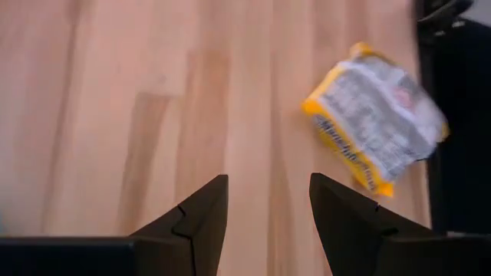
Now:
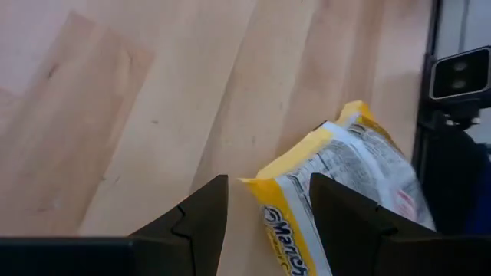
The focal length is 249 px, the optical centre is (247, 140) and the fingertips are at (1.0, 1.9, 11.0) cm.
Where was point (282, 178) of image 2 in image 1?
[320, 97]
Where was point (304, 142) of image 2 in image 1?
[327, 77]
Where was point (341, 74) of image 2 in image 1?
[343, 28]
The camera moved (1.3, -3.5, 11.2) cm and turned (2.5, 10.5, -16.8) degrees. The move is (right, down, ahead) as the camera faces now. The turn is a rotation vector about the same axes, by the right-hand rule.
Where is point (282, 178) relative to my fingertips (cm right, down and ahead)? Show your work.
Same point in image 1: (320, 97)
Lens distortion: small
Corrected for the turn = (320, 97) rotated by (-2.5, -10.5, 16.8) degrees = (280, 125)
Shift in y = 125 - 178 = -53 px
Pixels from centre = 125 - 140 = -15 px
Depth = (focal length * move down - pixels from centre * move ahead) / shift = (249 * (-3.5) - (-15) * 11.2) / (-53) = (-871.5 - (-168)) / (-53) = -703.5 / (-53) = 13.3 cm
Right of the camera = (x - centre x) * depth / focal length = (282 - 247) * 13.3 / 249 = 1.9 cm
Down from the camera = (y - centre y) * depth / focal length = (178 - 140) * 13.3 / 249 = 2.0 cm
Offset = (right, down, depth) - fingertips = (1.9, 2.0, 13.3) - (1.0, 1.9, 11.0) = (0.9, 0.1, 2.3) cm
Would the fingertips close on that exact spot? no
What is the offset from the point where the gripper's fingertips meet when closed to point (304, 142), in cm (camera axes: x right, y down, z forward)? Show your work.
Same point in image 1: (327, 77)
Lens distortion: small
Corrected for the turn = (327, 77) rotated by (-2.5, -10.5, 16.8) degrees = (291, 109)
Shift in y = 109 - 142 = -33 px
Pixels from centre = 109 - 140 = -31 px
Depth = (focal length * move down - pixels from centre * move ahead) / shift = (249 * (-3.5) - (-31) * 11.2) / (-33) = (-871.5 - (-347.2)) / (-33) = -524.3 / (-33) = 15.9 cm
Right of the camera = (x - centre x) * depth / focal length = (304 - 247) * 15.9 / 249 = 3.6 cm
Down from the camera = (y - centre y) * depth / focal length = (142 - 140) * 15.9 / 249 = 0.1 cm
Offset = (right, down, depth) - fingertips = (3.6, 0.1, 15.9) - (1.0, 1.9, 11.0) = (2.6, -1.8, 4.9) cm
Would the fingertips close on that exact spot? no
